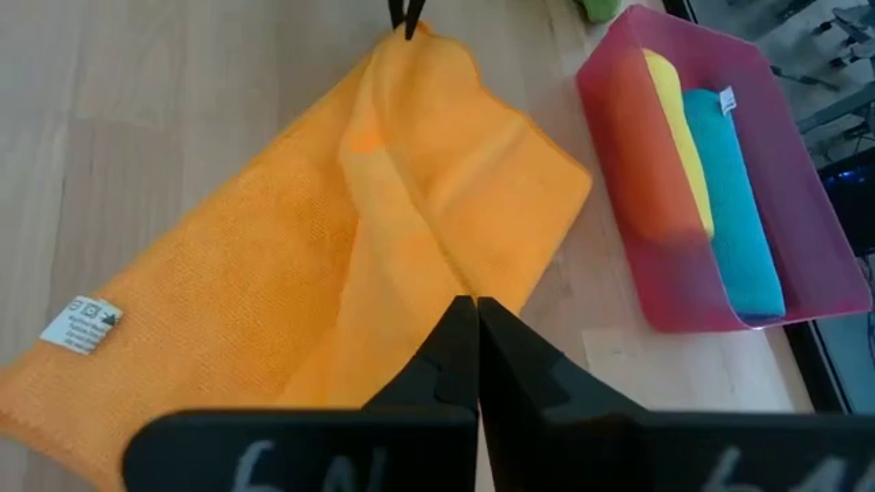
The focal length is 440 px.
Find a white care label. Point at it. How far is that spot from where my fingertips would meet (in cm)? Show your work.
Where the fingertips would meet: pixel (479, 318), depth ≈ 10.9 cm
White care label: pixel (89, 316), depth ≈ 18.7 cm
Ahead = object depth − fingertip depth = 18.7 − 10.9 = 7.8 cm
Right of the fingertips ≈ -15.9 cm
Down from the fingertips ≈ 1.3 cm
Straight-line distance = √(ahead² + right² + down²) = √(7.8² + (-15.9)² + 1.3²) = 17.8 cm
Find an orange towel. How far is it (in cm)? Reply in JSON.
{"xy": [353, 238], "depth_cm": 24.9}
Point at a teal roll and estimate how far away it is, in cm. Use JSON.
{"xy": [745, 264], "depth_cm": 32.9}
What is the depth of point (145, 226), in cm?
20.8
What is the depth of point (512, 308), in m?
0.267
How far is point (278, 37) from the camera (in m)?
0.274
